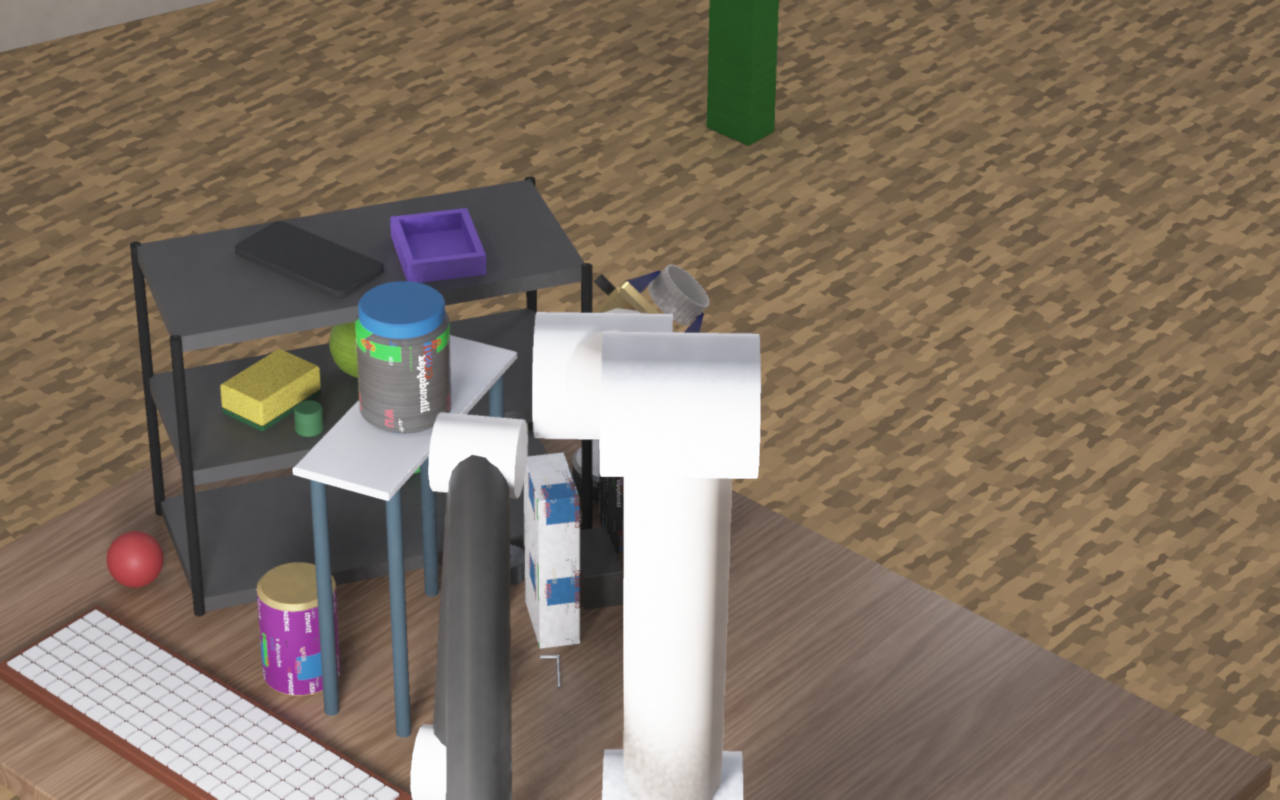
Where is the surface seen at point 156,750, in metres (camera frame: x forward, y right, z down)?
(2.883, -0.446, 0.323)

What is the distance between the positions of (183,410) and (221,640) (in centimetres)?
24.8

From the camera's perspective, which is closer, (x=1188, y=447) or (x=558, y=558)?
(x=558, y=558)

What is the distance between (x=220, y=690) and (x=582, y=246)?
2183 mm

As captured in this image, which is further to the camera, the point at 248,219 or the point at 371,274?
the point at 248,219

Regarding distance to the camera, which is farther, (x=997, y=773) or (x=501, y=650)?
(x=997, y=773)

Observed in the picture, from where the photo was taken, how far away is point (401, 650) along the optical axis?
2.871m

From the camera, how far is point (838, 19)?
5.742 m

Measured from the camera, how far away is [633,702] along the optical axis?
2.482 m

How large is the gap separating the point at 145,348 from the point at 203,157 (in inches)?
87.61

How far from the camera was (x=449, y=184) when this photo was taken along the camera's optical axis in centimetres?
522.0

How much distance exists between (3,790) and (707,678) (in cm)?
172.7

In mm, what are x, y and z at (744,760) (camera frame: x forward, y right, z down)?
(2904, 97, 335)

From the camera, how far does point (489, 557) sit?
250.3cm

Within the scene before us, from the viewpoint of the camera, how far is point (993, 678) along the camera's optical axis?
9.871 ft

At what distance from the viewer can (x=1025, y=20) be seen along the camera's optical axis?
574.4 cm

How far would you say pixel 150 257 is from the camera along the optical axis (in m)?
3.028
